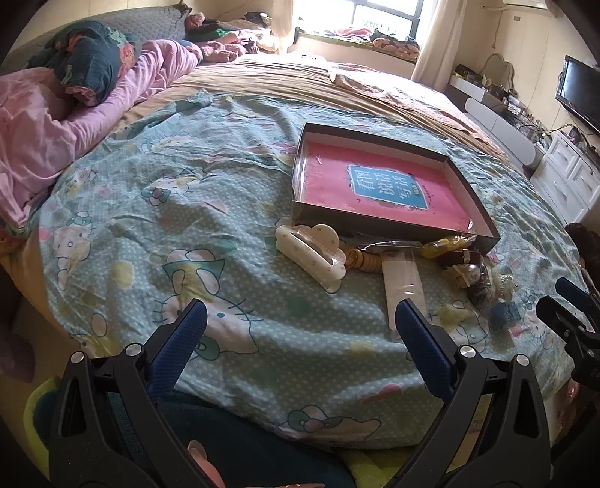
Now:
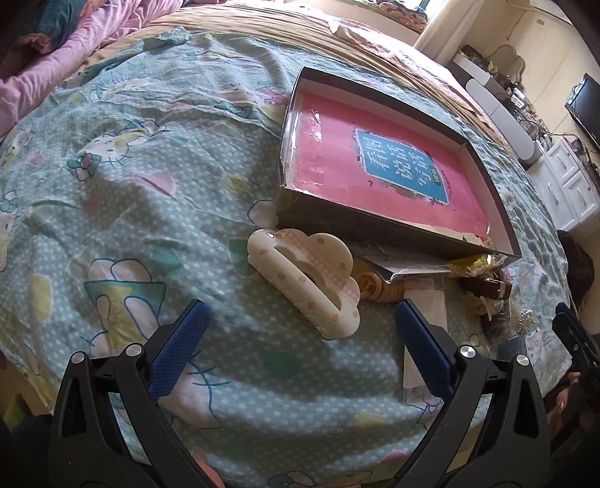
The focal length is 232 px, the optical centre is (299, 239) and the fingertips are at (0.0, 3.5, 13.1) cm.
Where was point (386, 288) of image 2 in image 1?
[366, 258]
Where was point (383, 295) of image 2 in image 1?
[365, 264]
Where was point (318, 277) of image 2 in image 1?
[318, 249]
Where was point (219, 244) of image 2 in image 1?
[258, 239]
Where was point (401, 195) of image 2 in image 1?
[383, 206]
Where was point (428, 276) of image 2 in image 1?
[399, 250]
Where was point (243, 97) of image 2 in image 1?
[265, 150]
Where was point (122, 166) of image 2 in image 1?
[187, 197]
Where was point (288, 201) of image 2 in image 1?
[299, 210]
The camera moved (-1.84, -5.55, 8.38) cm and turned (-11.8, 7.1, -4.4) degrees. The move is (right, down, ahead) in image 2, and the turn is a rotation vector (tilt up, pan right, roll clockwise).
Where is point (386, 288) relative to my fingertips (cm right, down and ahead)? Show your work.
Match in image 1: (366, 258)
Lens distortion: small
Corrected for the turn = (366, 258) rotated by (11.8, -7.1, 4.4) degrees = (336, 214)
Parallax in y = 214 - 288 = -74 px
Pixels from centre = 214 - 239 = -25 px
Depth = (focal length * move down - pixels from centre * move ahead) / parallax = (232 * (-5.55) - (-25) * 8.38) / (-74) = (-1287.6 - (-209.5)) / (-74) = -1078.1 / (-74) = 14.6 cm
Right of the camera ~ 5.8 cm
Down from the camera ~ 3.3 cm
Offset = (right, down, depth) - fingertips = (5.8, 3.3, 14.6) - (0.0, 3.5, 13.1) = (5.8, -0.2, 1.5) cm
If I closed now, would that point be between the fingertips? no
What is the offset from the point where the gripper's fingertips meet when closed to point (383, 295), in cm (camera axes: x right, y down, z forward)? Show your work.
Match in image 1: (365, 264)
Lens distortion: small
Corrected for the turn = (365, 264) rotated by (11.8, -7.1, 4.4) degrees = (334, 220)
Parallax in y = 220 - 295 = -75 px
Pixels from centre = 220 - 239 = -19 px
Depth = (focal length * move down - pixels from centre * move ahead) / parallax = (232 * (-5.55) - (-19) * 8.38) / (-75) = (-1287.6 - (-159.22)) / (-75) = -1128.38 / (-75) = 15.0 cm
Right of the camera ~ 5.9 cm
Down from the camera ~ 3.9 cm
Offset = (right, down, depth) - fingertips = (5.9, 3.9, 15.0) - (0.0, 3.5, 13.1) = (5.9, 0.4, 1.9) cm
If I closed now, would that point be between the fingertips? no
